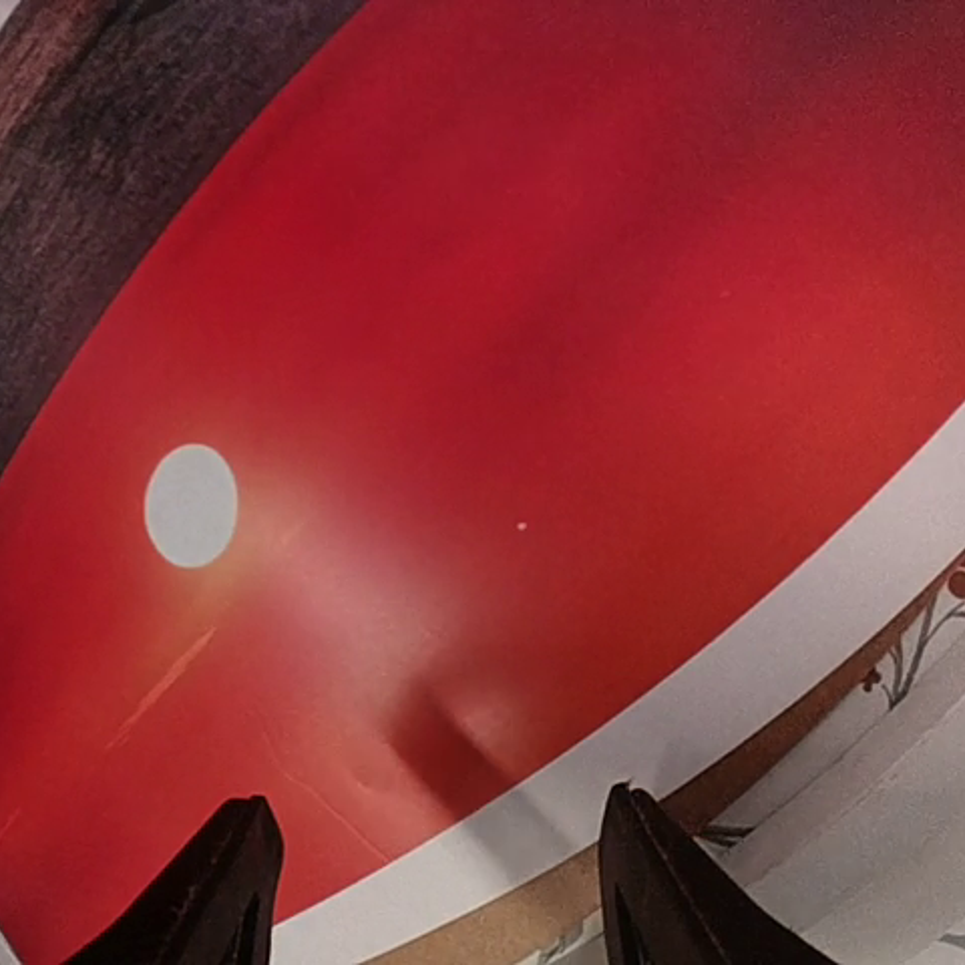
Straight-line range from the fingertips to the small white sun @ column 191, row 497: 8 centimetres.
